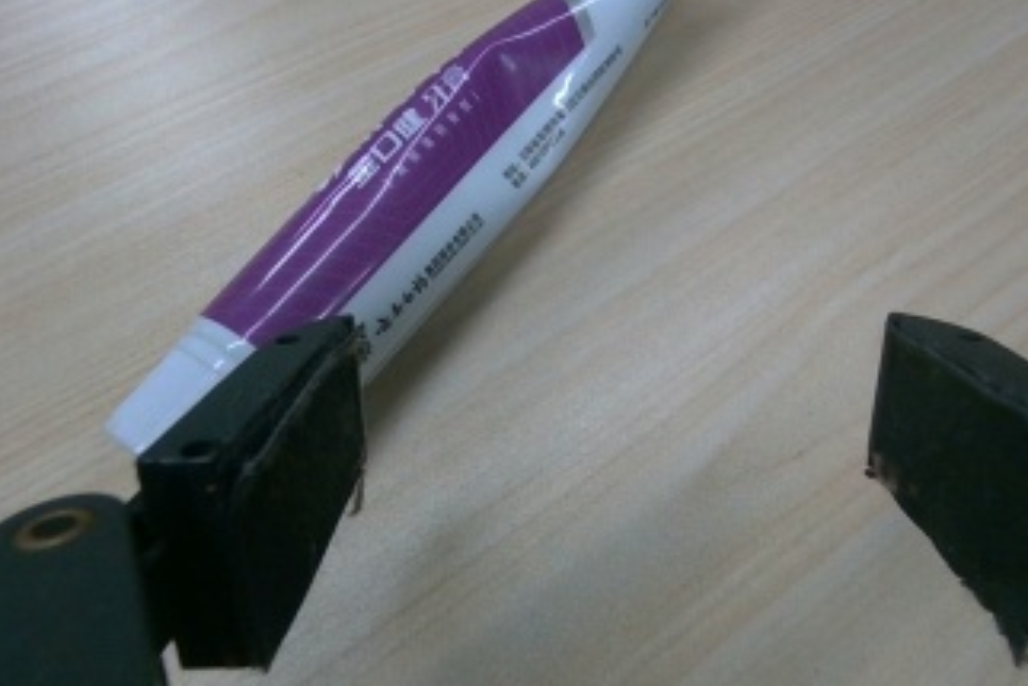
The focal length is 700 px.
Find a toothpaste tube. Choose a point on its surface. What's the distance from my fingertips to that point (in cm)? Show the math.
Where the fingertips would meet: at (624, 349), depth ≈ 11.4 cm
Toothpaste tube: at (368, 253), depth ≈ 12.6 cm
Forward = object depth − fingertip depth = 12.6 − 11.4 = 1.2 cm
Right of the fingertips ≈ -4.5 cm
Down from the fingertips ≈ -1.7 cm
Total distance = √(forward² + right² + down²) = √(1.2² + (-4.5)² + (-1.7)²) = 5.0 cm
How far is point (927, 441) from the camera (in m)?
0.083
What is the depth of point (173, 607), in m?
0.064
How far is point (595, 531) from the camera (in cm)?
12.4
